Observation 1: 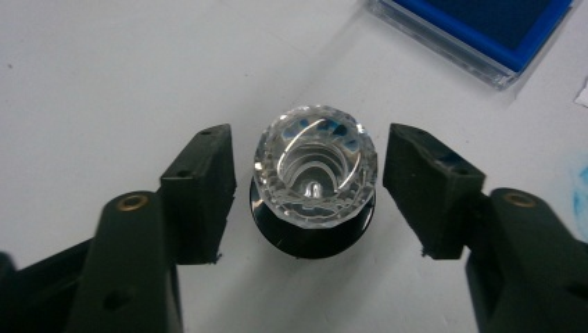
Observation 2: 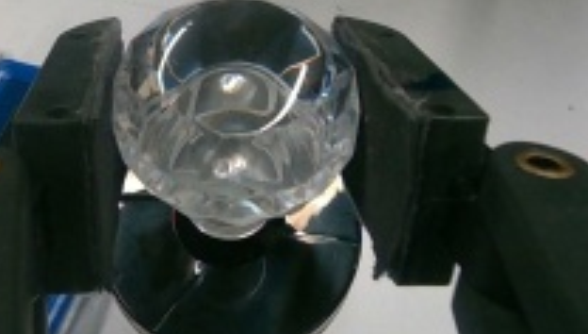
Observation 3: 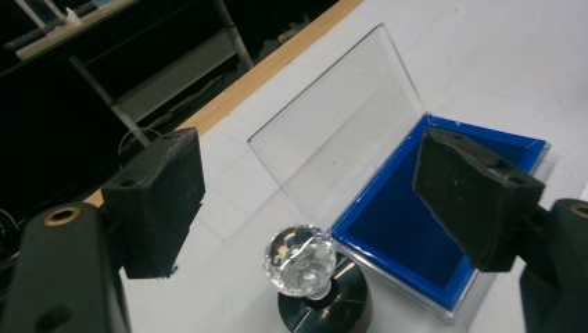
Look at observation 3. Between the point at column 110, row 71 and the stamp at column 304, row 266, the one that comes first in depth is the stamp at column 304, row 266.
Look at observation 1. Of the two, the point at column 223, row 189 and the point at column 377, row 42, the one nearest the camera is the point at column 223, row 189.
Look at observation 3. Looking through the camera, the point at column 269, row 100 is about 378 millimetres away.
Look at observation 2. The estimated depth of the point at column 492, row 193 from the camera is 79 millimetres.
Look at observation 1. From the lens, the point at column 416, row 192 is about 91 millimetres away.
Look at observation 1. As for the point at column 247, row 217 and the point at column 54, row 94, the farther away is the point at column 54, row 94.
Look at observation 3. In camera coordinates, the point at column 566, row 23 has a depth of 297 millimetres.
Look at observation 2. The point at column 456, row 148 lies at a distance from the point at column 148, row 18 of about 235 millimetres.
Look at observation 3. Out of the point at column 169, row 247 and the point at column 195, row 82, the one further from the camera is the point at column 195, row 82.
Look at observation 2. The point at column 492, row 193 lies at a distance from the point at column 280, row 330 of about 47 millimetres.
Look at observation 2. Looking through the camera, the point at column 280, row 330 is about 109 millimetres away.
